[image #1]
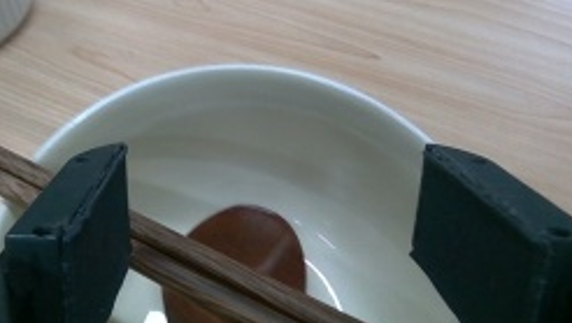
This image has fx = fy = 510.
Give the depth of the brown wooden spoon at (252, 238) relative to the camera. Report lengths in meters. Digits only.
0.164
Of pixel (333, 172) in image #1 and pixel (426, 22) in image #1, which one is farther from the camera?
pixel (426, 22) in image #1
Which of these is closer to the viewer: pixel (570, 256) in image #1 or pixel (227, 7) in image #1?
pixel (570, 256) in image #1
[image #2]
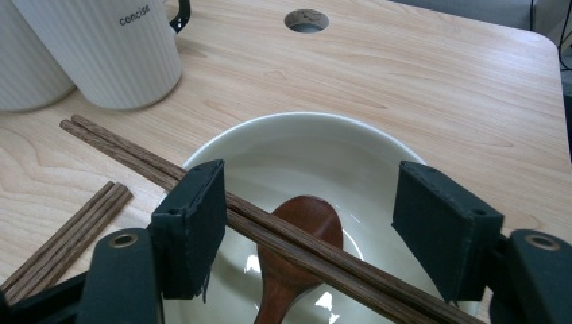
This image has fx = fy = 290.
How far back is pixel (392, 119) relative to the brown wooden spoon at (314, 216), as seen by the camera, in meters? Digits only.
0.079
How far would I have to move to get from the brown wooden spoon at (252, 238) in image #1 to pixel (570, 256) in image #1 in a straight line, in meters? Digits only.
0.105
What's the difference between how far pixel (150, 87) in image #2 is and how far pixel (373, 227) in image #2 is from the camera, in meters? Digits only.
0.072
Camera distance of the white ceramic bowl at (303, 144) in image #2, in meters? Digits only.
0.155
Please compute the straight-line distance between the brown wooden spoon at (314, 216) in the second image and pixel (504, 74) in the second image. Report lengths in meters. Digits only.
0.245
